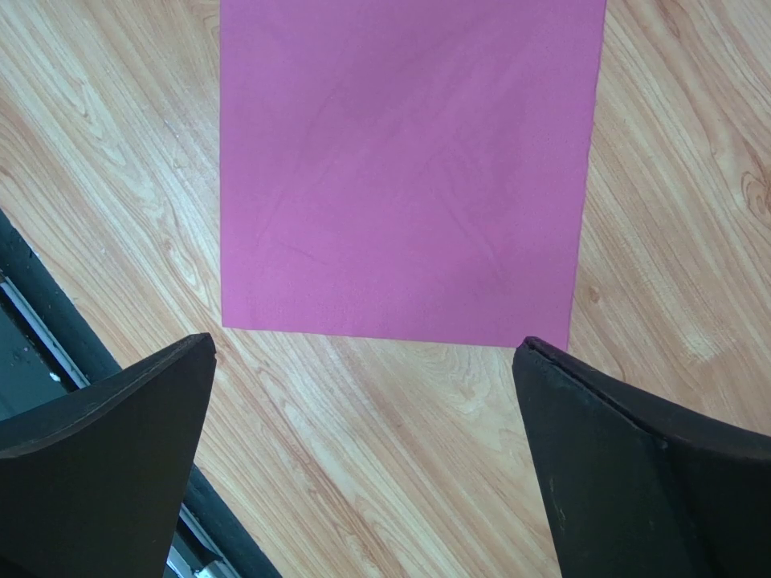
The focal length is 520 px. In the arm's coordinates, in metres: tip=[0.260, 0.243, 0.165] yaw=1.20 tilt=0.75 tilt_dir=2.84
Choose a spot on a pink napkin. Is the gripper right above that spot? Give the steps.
Pink napkin: pixel (406, 115)
Spot straight below the gripper: (380, 280)
Offset right in the image ≈ 0.014 m
Offset up in the image ≈ 0.090 m
Image right, in the arm's axes = (cos(yaw), sin(yaw)) = (cos(1.20), sin(1.20)) = (0.362, 0.932)
Image up, in the arm's axes = (-sin(yaw), cos(yaw)) = (-0.932, 0.362)
Move = offset right × image right + offset up × image up = 0.014 × (0.362, 0.932) + 0.090 × (-0.932, 0.362) = (-0.079, 0.046) m
Target = tip + move = (0.260, 0.243) + (-0.079, 0.046) = (0.181, 0.289) m
Distance to move = √((-0.079)² + 0.046²) = 0.091 m
Lined up (within 0.02 m)? 0.091 ≥ 0.02, so no
